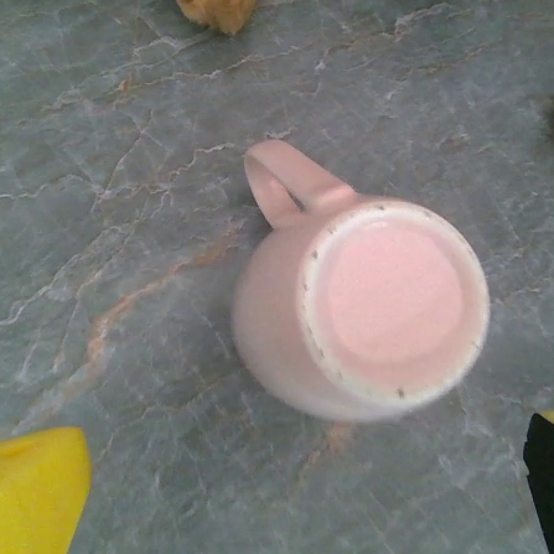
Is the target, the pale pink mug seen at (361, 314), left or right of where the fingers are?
Right.
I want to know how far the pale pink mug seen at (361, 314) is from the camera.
12.5 centimeters.
